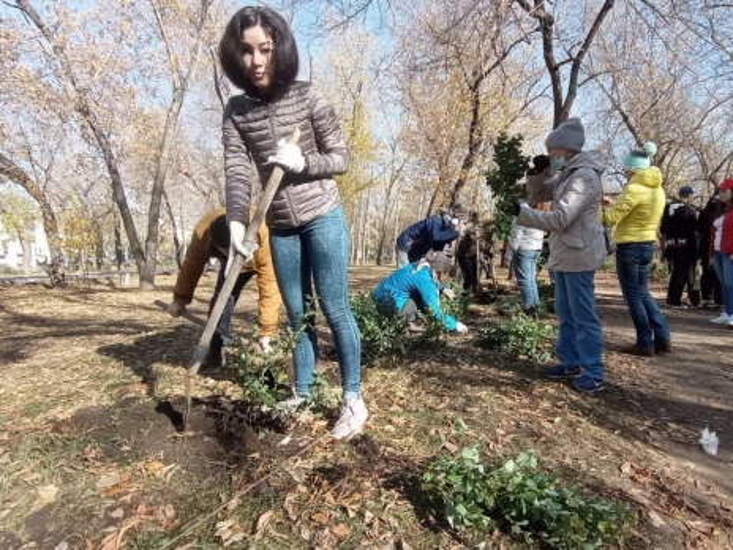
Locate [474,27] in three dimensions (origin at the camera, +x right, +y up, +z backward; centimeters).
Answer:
(178, 403, -760)

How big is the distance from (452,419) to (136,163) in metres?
30.1

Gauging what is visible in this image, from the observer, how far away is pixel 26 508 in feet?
6.89

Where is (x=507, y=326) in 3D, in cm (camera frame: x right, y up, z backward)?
(133, -48, -434)

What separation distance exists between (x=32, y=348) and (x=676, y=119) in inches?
750

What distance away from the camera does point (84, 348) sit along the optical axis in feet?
16.6

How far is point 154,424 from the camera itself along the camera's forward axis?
2729 millimetres

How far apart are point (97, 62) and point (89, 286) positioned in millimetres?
7317

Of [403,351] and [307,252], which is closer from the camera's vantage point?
[307,252]

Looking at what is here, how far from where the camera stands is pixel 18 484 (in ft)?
7.37

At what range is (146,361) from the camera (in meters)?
4.25

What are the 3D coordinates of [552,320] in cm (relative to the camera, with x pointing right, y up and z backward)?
(241, -58, -596)

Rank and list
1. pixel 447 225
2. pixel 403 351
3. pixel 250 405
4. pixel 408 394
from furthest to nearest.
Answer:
pixel 447 225
pixel 403 351
pixel 408 394
pixel 250 405

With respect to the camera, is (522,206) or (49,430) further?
(522,206)

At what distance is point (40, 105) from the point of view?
460 inches

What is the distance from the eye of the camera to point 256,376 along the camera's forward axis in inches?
111

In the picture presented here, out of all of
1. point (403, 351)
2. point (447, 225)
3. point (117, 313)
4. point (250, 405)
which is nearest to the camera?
point (250, 405)

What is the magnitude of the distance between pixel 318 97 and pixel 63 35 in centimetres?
1255

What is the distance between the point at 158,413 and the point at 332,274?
4.48ft

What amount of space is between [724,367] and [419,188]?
69.9ft

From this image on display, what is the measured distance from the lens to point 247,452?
7.87 ft

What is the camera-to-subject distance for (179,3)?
13613 mm

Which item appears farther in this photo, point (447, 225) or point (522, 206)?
point (447, 225)
